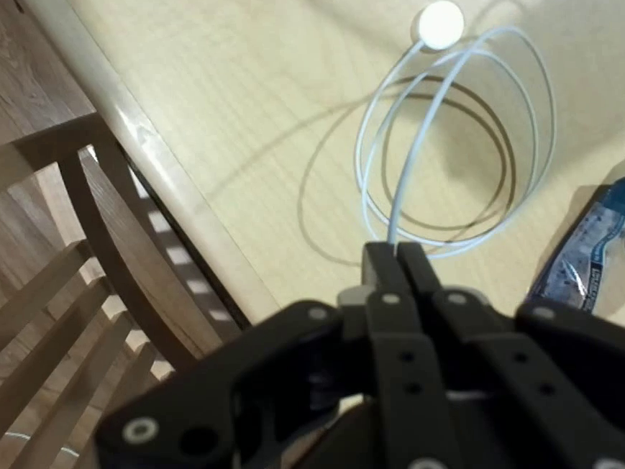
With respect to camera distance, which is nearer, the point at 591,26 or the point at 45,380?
the point at 591,26

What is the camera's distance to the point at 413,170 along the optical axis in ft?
1.132

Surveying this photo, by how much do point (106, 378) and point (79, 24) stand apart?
368mm

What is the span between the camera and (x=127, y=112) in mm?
312

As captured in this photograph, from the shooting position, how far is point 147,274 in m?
1.117

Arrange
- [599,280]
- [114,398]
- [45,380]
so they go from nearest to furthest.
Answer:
[599,280] < [45,380] < [114,398]

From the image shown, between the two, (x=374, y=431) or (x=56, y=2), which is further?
(x=56, y=2)

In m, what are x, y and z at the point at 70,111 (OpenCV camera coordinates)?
(-0.478, -0.242, 1.029)

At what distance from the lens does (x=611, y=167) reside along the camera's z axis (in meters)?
0.363

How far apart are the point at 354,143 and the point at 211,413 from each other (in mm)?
264

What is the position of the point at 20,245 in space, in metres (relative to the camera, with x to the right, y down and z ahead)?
(-0.611, 0.023, 1.093)

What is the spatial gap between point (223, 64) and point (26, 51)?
2.841 feet

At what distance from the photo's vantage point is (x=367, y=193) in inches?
13.59

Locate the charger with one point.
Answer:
[415,149]

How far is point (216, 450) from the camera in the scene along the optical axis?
0.281 ft

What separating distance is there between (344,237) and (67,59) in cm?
20.0

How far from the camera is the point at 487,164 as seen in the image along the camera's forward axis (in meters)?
0.351

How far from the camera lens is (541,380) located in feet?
0.304
